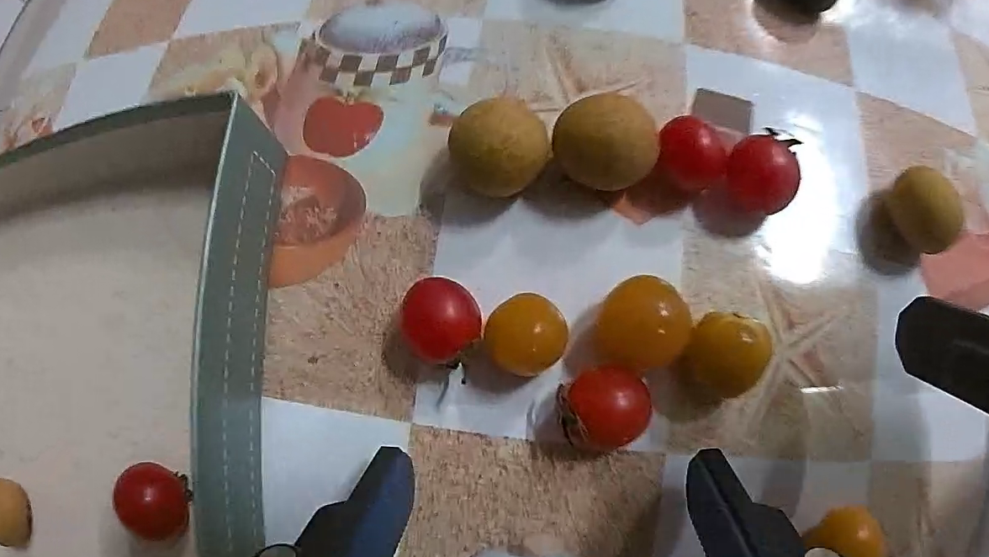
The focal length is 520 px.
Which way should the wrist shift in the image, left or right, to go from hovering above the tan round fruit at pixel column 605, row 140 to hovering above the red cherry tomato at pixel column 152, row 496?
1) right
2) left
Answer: 2)
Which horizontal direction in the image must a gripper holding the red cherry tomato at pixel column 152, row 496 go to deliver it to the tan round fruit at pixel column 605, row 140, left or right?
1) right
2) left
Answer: 1)
